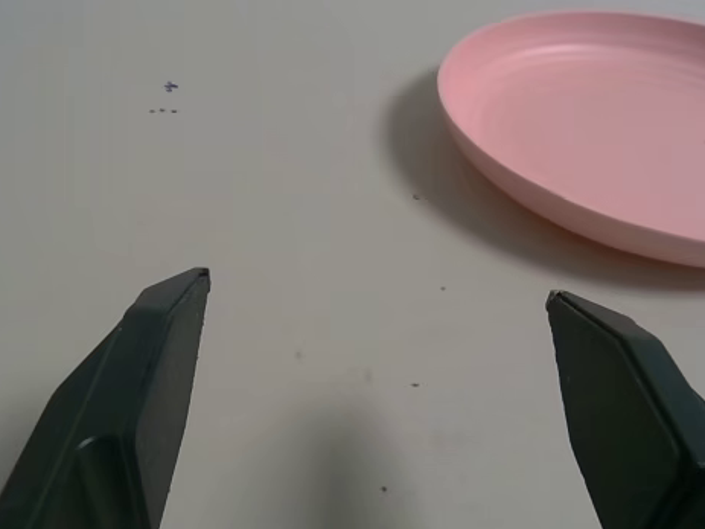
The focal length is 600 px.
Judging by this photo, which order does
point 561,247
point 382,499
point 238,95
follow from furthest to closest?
point 238,95 → point 561,247 → point 382,499

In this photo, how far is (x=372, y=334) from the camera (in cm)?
19.9

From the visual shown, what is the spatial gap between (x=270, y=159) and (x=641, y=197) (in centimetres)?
15.3

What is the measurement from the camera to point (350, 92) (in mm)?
301

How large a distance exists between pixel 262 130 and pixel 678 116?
189 mm

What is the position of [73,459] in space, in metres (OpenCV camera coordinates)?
(-0.034, 0.024, 0.072)

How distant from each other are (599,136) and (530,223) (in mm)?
64

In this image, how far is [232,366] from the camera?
0.626 ft

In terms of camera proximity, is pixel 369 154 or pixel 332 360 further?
pixel 369 154

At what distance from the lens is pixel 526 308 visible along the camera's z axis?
0.674 feet

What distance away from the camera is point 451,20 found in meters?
0.355

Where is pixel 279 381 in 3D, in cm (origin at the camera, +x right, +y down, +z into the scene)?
(-2.3, 3.6, 18.6)

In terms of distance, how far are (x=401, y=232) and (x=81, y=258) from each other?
12.1 cm

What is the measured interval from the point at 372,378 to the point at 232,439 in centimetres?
4.6

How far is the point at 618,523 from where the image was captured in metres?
0.094

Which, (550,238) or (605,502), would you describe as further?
(550,238)

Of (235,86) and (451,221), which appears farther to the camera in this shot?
(235,86)

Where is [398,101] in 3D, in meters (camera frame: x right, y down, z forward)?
(0.022, -0.079, 0.294)

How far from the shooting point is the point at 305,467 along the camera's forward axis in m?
0.165

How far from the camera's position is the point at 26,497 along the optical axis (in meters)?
0.067

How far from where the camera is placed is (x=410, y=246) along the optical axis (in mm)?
227

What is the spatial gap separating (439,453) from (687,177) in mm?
160

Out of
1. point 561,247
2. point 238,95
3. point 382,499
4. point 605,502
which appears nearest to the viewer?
point 605,502
